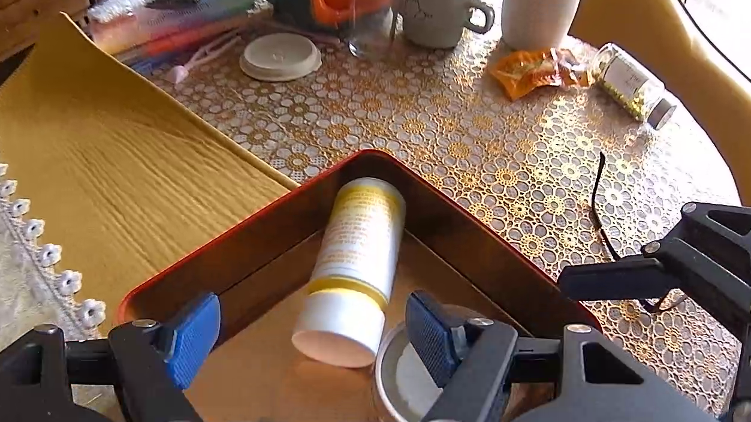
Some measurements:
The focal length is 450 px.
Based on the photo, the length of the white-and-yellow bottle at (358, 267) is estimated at 11cm.
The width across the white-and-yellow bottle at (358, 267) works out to 4cm.
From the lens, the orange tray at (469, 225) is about 24cm away.
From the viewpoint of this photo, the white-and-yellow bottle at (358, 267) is 23cm away.
